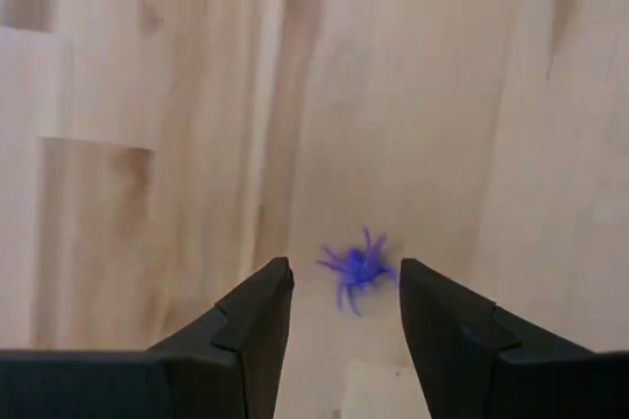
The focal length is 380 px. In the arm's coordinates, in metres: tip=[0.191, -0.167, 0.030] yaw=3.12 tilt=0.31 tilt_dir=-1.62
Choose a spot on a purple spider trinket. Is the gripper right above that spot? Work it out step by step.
Purple spider trinket: pixel (358, 270)
Where the gripper would land: (339, 255)
Gap right in the image ~ 0.008 m
Gap up in the image ~ -0.007 m
Image right, in the arm's axes = (cos(yaw), sin(yaw)) = (cos(3.12), sin(3.12)) = (-1.000, 0.022)
Image up, in the arm's axes = (-sin(yaw), cos(yaw)) = (-0.022, -1.000)
Move = gap right * image right + gap up * image up = 0.008 * (-1.000, 0.022) + (-0.007) * (-0.022, -1.000) = (-0.008, 0.007) m
Goal = tip + move = (0.191, -0.167) + (-0.008, 0.007) = (0.183, -0.160) m
Distance to move = sqrt((-0.008)**2 + 0.007**2) = 0.011 m
Lined up (within 0.02 m)? 0.011 < 0.02, so yes
